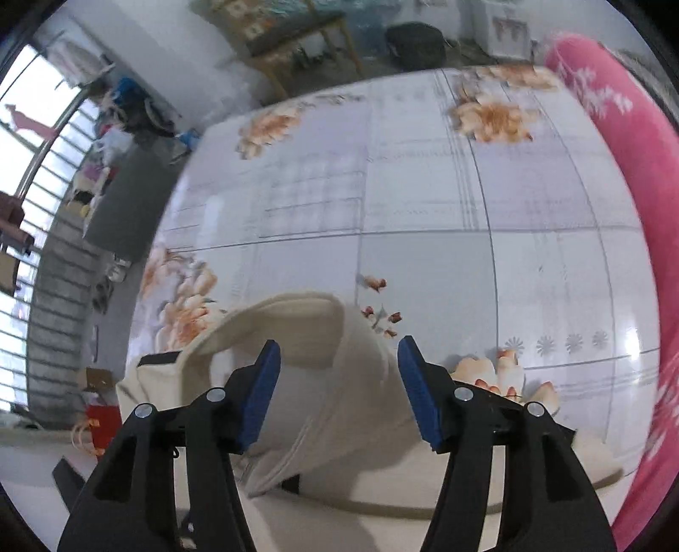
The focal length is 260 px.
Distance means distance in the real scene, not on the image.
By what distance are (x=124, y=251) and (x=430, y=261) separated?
4.961 ft

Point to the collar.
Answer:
(306, 323)

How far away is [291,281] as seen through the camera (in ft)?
0.69

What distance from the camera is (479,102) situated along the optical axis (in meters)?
0.20

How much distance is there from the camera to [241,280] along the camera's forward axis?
0.752 ft

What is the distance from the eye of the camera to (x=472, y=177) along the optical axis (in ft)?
0.59

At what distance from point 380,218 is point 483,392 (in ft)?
0.50

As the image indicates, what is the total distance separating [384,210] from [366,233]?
0.02 m

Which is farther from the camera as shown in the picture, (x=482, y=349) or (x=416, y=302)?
(x=416, y=302)

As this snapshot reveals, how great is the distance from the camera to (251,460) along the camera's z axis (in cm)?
15.8

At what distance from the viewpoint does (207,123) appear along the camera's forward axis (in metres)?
1.12

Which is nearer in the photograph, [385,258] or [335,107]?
[385,258]

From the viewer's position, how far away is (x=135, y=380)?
0.22m

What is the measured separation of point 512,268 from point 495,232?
3.0 centimetres

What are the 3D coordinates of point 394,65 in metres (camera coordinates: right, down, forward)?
(0.284, -1.064, 0.944)

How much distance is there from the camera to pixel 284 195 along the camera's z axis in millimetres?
243

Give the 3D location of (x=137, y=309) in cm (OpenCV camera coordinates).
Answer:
(-27.3, 3.8, 28.3)

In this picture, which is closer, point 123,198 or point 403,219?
point 403,219
